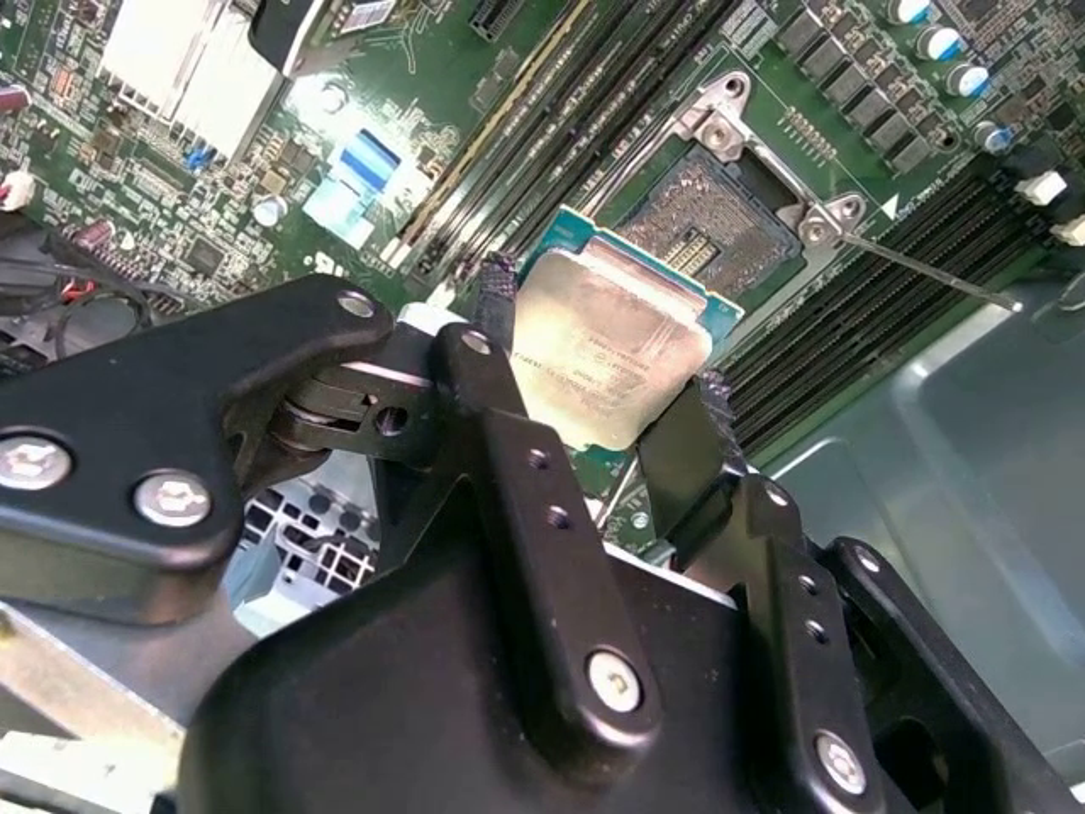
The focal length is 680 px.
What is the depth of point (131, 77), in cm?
20.3
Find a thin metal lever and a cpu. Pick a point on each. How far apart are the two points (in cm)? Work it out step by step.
Thin metal lever: at (951, 280), depth ≈ 21.7 cm
Cpu: at (611, 340), depth ≈ 14.2 cm
Difference in the image plane ≈ 12.2 cm
Depth difference = 21.7 − 14.2 = 7.5 cm
Distance = √(difference in the image plane² + depth difference²) = √(12.2² + 7.5²) = 14.3 cm
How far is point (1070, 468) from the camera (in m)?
0.181
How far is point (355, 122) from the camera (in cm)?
21.4
